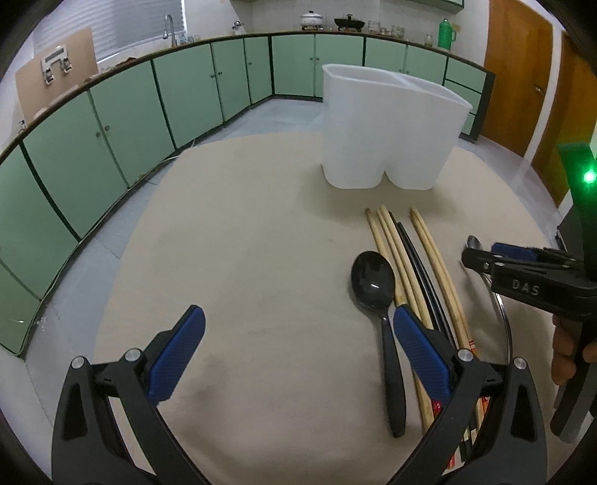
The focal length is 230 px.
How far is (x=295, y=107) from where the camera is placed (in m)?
1.861

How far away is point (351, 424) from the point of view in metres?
0.107

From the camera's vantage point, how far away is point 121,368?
0.053m

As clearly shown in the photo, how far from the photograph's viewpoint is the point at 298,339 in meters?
0.145

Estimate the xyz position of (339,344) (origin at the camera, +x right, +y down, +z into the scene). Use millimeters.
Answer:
(26, 67, 141)

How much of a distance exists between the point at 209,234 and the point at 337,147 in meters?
0.147

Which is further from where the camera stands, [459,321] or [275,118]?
[275,118]

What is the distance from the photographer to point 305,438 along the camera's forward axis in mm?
102

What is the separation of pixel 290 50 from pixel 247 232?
234.8 centimetres

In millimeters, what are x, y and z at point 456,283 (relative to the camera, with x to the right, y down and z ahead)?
(137, 34, 165)

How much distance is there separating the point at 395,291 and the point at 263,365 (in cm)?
11.0

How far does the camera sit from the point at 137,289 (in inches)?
6.61

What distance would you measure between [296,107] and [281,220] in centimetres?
205.2

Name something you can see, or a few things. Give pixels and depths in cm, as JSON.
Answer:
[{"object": "black plastic spoon", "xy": [377, 298], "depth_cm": 15.0}]

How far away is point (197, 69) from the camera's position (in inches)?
42.88

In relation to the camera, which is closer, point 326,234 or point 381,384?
point 381,384

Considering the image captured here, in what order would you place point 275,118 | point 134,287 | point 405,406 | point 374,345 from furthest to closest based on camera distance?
point 275,118
point 134,287
point 374,345
point 405,406

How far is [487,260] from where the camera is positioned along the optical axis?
0.449 ft
